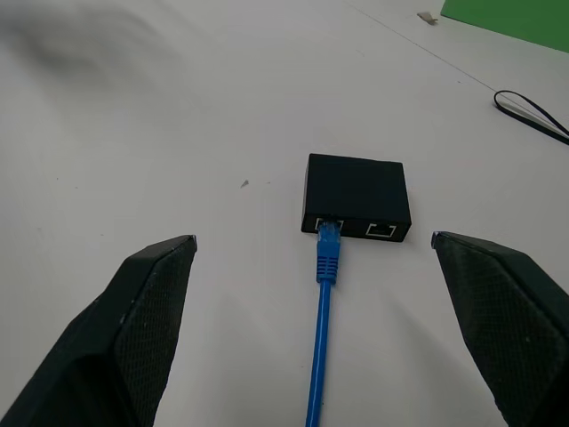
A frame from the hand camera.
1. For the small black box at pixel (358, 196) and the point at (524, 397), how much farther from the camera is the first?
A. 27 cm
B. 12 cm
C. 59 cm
B
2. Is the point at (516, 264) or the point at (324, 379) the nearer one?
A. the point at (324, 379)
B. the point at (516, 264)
B
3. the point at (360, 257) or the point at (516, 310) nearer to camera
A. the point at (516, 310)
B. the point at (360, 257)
A
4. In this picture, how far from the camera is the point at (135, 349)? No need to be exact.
6 cm
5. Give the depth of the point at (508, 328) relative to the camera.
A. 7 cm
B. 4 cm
A
